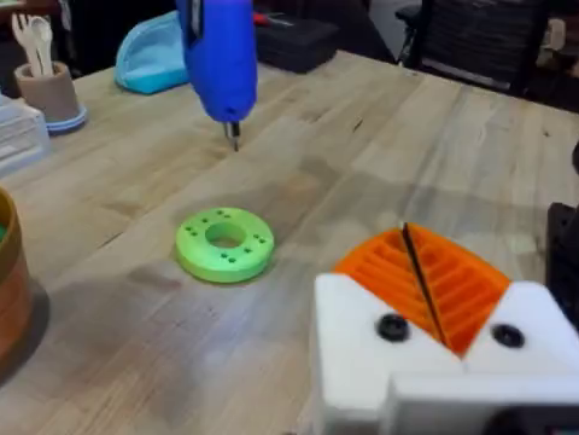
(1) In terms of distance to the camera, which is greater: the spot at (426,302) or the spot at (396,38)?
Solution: spot at (396,38)
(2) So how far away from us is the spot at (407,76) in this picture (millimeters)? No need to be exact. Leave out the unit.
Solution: 883
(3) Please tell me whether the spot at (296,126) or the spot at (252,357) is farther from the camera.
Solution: spot at (296,126)
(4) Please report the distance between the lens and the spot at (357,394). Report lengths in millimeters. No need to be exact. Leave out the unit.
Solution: 94
